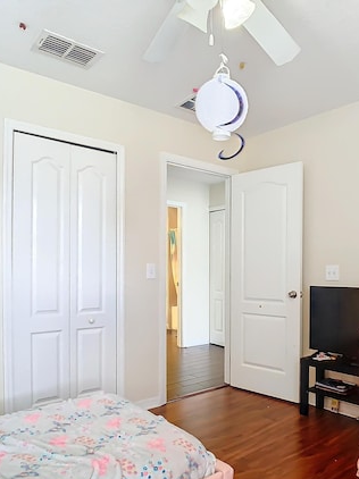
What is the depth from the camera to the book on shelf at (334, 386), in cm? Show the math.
Edge pixels: (316, 381), (351, 389)
Actual size across the view ≈ 29.6 cm
Size in the image = sqrt((351 - 316)^2 + (389 - 381)^2) = 36 px
Focal length ≈ 380 px
Distance from the camera = focal length * actual size / size in the image = 380 * 29.6 / 36 = 312.4 cm
